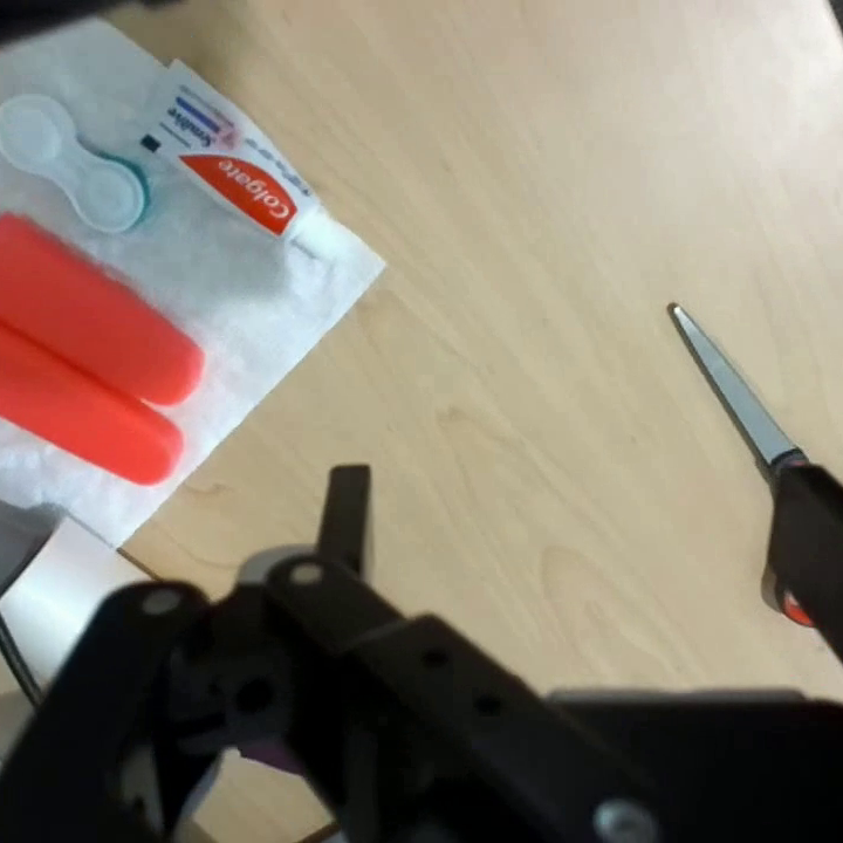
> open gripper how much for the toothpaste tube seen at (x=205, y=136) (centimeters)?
Probably around 3.3 cm.
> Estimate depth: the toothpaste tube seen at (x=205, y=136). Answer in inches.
13.9 in, roughly.
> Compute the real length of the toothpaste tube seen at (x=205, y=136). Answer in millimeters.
93 mm end to end.
